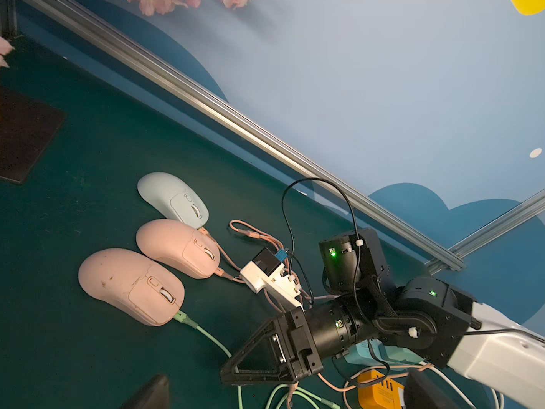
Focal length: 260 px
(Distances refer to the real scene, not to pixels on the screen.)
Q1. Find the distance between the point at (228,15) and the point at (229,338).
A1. 0.486 metres

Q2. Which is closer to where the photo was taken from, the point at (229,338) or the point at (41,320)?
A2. the point at (41,320)

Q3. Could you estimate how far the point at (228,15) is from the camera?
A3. 0.475 metres

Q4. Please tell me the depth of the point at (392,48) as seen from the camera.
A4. 0.498 metres

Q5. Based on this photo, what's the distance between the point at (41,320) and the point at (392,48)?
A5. 0.631 metres

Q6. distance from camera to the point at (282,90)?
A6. 0.549 metres

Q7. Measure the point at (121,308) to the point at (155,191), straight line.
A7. 0.149 metres

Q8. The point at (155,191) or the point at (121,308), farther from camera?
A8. the point at (155,191)

